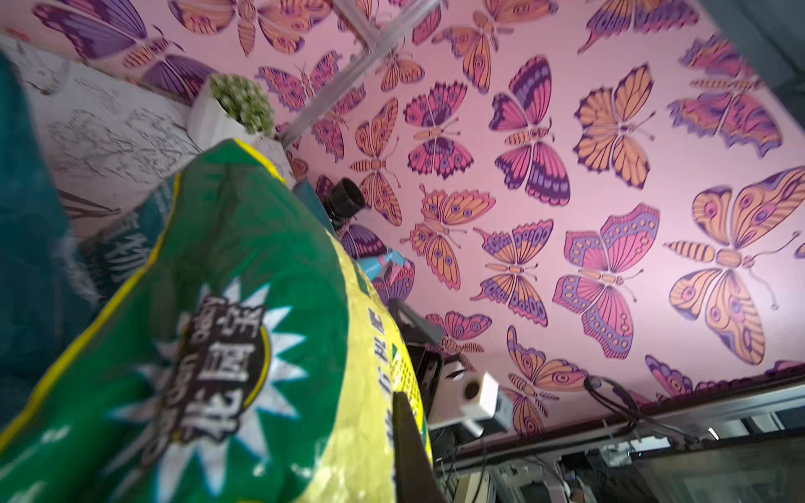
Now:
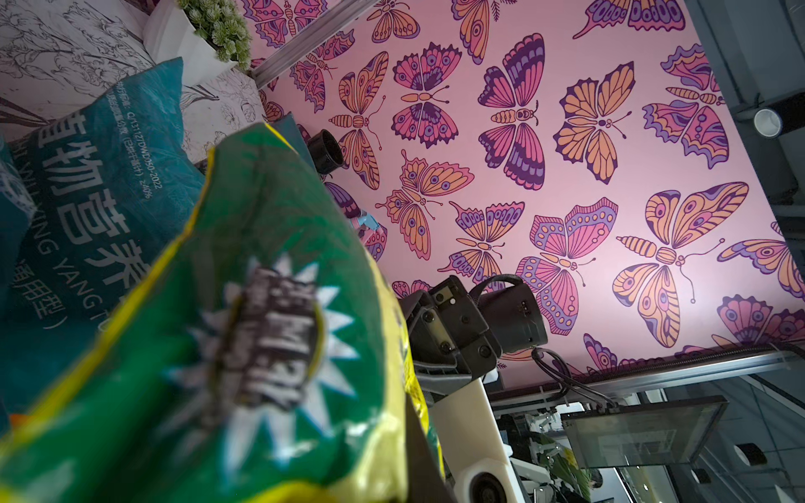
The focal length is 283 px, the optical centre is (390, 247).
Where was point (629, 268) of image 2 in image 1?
[686, 277]
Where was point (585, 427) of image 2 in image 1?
[663, 469]
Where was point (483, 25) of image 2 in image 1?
[484, 58]
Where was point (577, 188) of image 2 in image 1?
[608, 198]
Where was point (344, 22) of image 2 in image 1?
[355, 79]
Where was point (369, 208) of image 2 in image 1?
[394, 245]
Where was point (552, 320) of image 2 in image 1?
[604, 343]
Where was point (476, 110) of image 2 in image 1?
[489, 136]
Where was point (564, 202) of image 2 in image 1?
[596, 214]
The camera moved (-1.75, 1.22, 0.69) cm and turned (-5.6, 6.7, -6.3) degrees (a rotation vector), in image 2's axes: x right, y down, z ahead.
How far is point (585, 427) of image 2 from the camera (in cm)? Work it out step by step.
Match in image 1: (663, 469)
Lens distortion: small, but non-square pixels can throw off triangulation
Estimated depth ≈ 52.3 cm
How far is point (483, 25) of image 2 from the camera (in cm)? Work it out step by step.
Match in image 1: (484, 58)
Lens distortion: small, but non-square pixels can throw off triangulation
Estimated depth ≈ 65.6 cm
